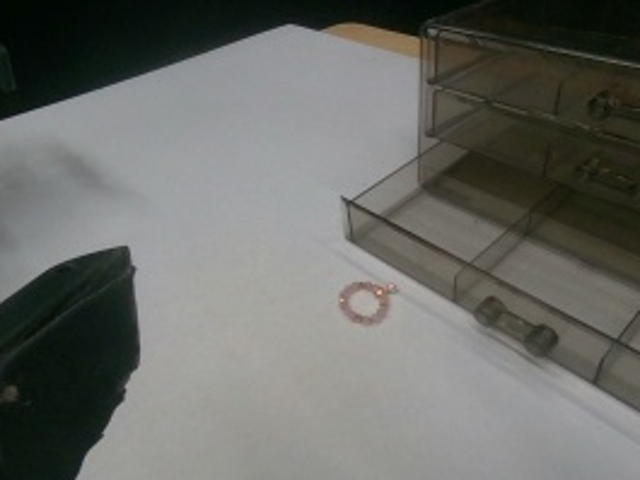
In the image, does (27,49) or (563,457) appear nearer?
(563,457)

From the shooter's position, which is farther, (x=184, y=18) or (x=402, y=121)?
(x=184, y=18)

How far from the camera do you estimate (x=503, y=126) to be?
27.4 centimetres

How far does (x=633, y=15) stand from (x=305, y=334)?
27.3 cm

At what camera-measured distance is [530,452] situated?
0.641ft

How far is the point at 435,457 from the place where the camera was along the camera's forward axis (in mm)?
198

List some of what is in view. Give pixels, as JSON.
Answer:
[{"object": "open drawer", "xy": [503, 264]}, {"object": "ring", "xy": [365, 302]}]

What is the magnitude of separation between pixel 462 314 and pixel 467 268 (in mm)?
28

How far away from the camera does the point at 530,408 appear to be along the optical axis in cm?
20.9

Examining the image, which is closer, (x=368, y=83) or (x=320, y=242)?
(x=320, y=242)

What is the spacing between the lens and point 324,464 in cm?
20.1

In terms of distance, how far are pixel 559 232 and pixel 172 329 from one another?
21.1 cm

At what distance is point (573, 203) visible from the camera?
29.0 centimetres

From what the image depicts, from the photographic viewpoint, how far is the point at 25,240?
0.341 metres

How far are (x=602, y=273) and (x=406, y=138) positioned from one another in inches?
7.17

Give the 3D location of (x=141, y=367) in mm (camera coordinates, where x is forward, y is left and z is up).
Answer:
(248, 83, -60)

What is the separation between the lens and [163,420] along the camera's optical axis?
8.84 inches

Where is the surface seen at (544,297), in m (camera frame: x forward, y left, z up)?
(0.255, -0.111, -0.029)
